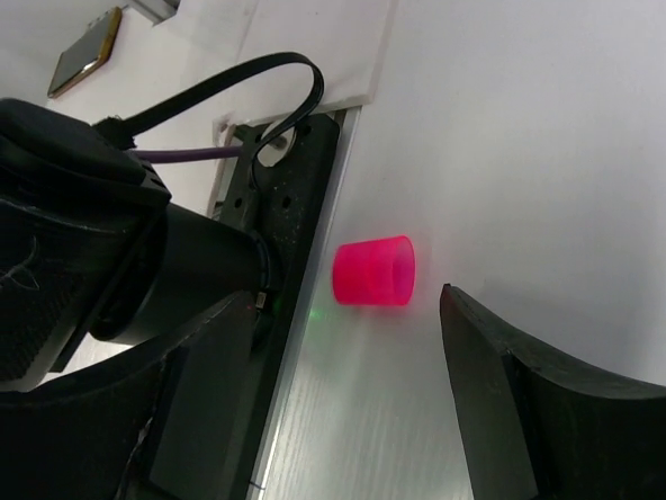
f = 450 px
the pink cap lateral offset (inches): 0.4 to the right
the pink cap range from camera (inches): 6.6
